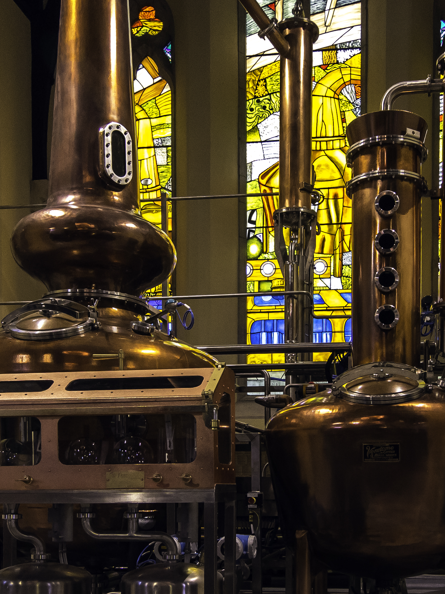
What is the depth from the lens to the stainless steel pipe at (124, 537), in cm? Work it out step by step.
Opposite edges: (79, 514), (177, 542)
Real size across the line of sight: about 36.3 cm
Size in pixels = sqrt((177 - 79)^2 + (542 - 514)^2) = 102 px
Focal length: about 1010 px
Depth = focal length * real size / size in pixels = 1010 * 36.3 / 102 = 359.4 cm
